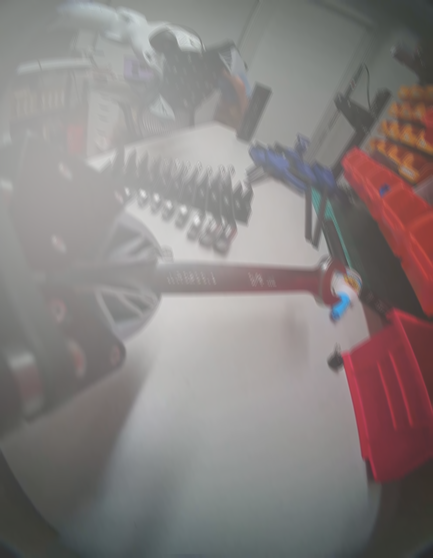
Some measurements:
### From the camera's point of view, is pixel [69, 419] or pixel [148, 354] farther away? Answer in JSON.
{"result": "pixel [148, 354]"}

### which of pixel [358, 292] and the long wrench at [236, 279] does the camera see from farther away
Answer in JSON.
{"result": "pixel [358, 292]"}

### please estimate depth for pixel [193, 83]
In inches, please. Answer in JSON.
{"result_in": 10.2}

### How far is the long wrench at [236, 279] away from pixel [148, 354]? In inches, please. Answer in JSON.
{"result_in": 3.5}

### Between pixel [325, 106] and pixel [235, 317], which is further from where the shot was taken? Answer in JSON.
{"result": "pixel [325, 106]"}

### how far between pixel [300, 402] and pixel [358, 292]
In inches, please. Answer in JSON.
{"result_in": 7.4}

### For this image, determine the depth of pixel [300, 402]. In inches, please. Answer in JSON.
{"result_in": 6.5}

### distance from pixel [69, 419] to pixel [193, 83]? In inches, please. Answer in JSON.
{"result_in": 15.4}

